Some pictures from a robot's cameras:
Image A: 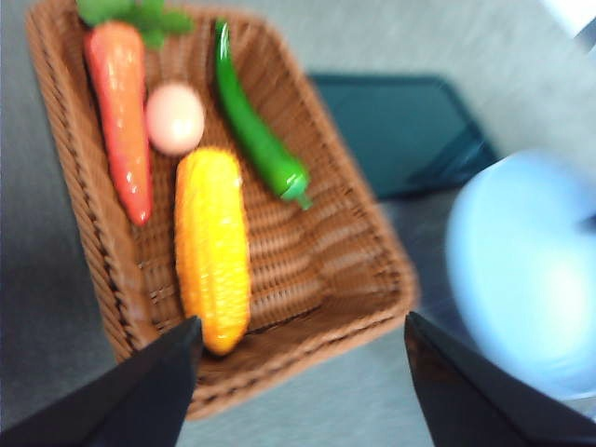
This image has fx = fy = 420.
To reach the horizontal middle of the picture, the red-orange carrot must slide right.
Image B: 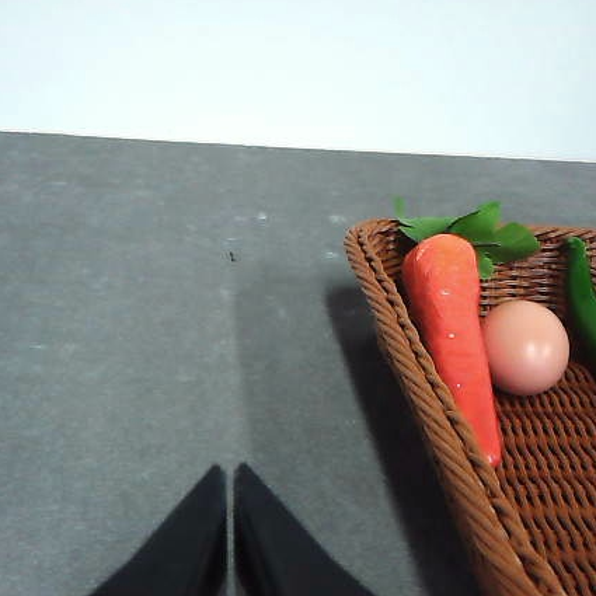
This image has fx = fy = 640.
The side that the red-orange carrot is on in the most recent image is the right.
